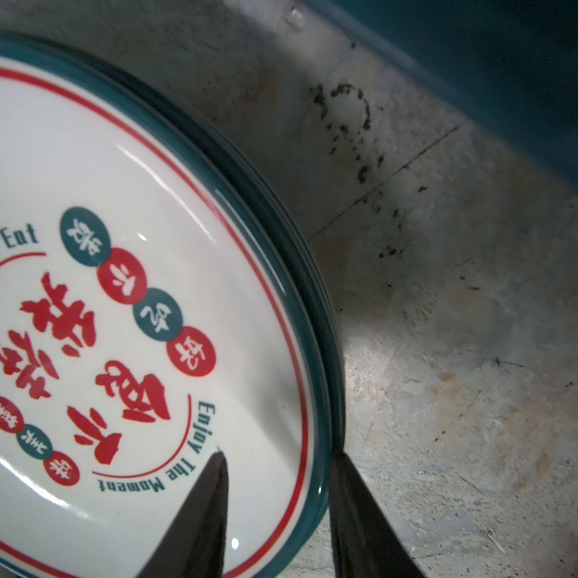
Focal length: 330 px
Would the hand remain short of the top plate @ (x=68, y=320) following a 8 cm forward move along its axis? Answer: No
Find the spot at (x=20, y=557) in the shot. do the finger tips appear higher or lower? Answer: Higher
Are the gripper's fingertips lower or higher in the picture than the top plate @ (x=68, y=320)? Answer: Lower
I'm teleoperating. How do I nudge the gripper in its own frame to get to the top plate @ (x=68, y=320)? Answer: Left: 7.4 cm, up: 2.3 cm and forward: 4.0 cm
